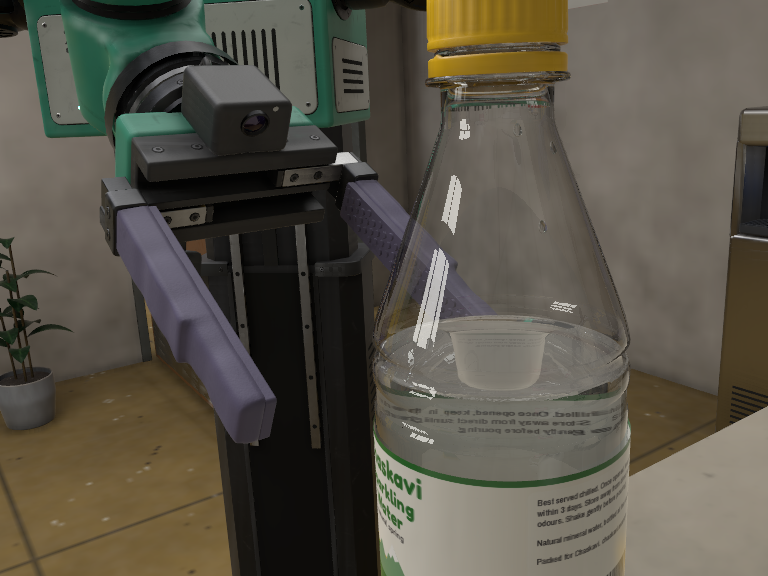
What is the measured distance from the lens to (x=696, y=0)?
2.315m

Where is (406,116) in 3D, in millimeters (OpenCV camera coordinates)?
(113, -865, 3654)

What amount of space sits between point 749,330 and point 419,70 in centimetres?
208.7

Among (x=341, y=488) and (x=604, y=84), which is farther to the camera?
(x=604, y=84)

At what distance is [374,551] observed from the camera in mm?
888

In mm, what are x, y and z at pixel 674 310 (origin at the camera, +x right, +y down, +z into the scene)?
(1037, 80, 2586)

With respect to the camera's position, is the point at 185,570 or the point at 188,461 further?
the point at 188,461

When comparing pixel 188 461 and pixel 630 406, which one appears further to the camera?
pixel 630 406

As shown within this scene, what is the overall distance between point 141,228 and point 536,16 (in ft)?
0.508

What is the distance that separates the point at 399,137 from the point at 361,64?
3.063m

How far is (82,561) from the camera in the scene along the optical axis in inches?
68.68

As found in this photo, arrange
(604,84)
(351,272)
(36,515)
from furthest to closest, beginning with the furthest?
(604,84) > (36,515) > (351,272)

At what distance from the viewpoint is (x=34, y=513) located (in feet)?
6.445

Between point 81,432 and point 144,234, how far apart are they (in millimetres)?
2449

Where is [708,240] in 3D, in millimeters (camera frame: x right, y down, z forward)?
(1088, -159, 2430)

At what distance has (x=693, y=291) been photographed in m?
2.510

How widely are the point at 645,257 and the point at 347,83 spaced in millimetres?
2269

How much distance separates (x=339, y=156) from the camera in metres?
0.317

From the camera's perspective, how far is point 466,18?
15.1cm

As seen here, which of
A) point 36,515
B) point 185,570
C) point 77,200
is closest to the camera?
point 185,570

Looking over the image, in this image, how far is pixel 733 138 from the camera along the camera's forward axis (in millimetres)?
2297

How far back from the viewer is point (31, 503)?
2.016 metres

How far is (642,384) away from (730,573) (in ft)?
8.139
